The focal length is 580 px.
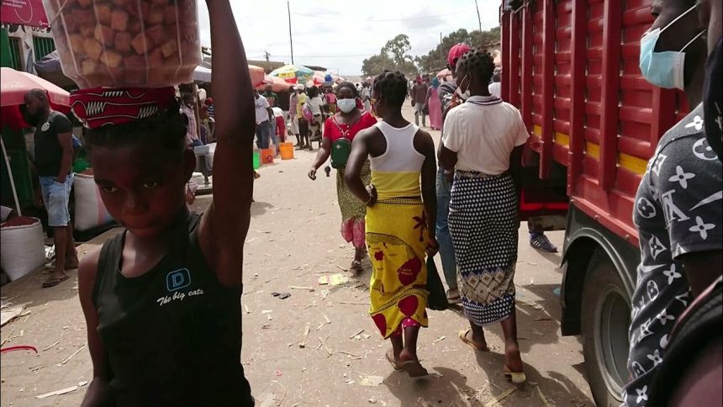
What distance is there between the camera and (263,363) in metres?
4.17

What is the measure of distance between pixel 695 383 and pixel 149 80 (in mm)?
1268

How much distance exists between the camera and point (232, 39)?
53.8 inches

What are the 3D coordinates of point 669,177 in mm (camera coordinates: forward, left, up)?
(1354, -716, 60)

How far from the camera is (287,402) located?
364 centimetres

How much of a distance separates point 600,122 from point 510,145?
3.03ft

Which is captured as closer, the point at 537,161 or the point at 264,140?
the point at 537,161

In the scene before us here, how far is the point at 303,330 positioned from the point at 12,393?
2.06 meters

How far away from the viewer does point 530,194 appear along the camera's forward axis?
480cm

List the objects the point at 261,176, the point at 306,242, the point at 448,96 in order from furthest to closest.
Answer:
the point at 261,176, the point at 306,242, the point at 448,96

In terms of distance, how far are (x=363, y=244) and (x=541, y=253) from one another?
6.23ft

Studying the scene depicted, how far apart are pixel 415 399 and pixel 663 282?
2.30 m

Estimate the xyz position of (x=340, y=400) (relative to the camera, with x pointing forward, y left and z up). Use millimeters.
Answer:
(3621, 133, -1224)

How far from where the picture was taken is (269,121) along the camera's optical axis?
15.5 meters

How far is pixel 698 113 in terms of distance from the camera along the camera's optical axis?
4.50ft

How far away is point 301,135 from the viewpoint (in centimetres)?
1795

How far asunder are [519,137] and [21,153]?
7.39 metres

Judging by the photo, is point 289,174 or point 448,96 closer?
point 448,96

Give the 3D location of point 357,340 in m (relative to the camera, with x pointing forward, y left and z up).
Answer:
(4.45, 0.03, -1.04)

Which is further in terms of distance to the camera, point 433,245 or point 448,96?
point 448,96

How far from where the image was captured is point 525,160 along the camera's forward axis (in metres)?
4.70

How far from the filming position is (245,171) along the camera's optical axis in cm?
145

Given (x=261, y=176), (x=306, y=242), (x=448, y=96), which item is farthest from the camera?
(x=261, y=176)
